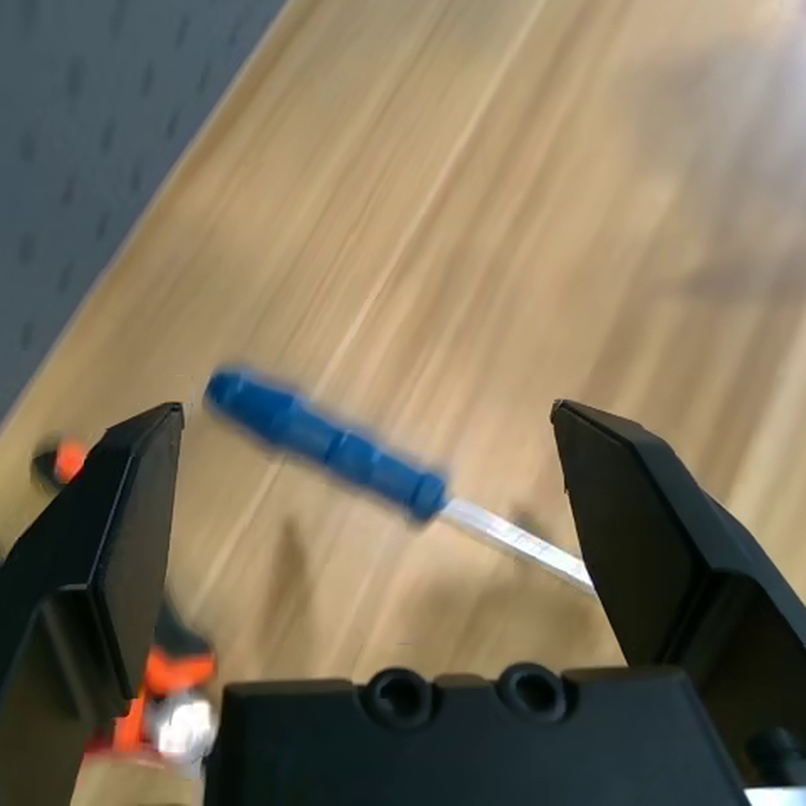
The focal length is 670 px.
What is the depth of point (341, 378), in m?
0.241
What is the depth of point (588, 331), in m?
0.232
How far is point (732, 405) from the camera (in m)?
0.217
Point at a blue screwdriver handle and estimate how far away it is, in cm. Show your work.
Position in the image: (264, 407)
Opposite edges: (211, 377), (442, 508)
Apparent size = sqrt((442 - 211)^2 + (508 - 377)^2) = 266 px
Real size: about 9.4 cm
Distance = focal length * real size / apparent size = 670 * 9.4 / 266 = 23.7 cm
